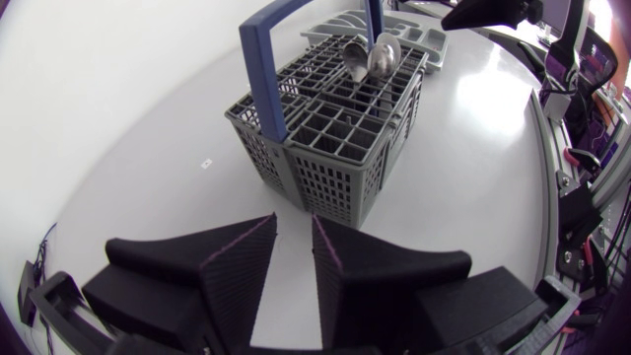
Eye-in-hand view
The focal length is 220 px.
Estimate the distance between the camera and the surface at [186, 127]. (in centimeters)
42.0 centimeters
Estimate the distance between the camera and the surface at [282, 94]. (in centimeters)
22.0 centimeters
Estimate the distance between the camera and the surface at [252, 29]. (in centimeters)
11.4 centimeters
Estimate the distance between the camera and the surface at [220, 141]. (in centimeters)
36.9 centimeters
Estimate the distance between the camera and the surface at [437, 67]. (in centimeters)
37.2 centimeters
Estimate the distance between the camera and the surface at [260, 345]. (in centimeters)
16.4 centimeters
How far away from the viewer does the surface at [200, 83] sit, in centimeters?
55.5 centimeters
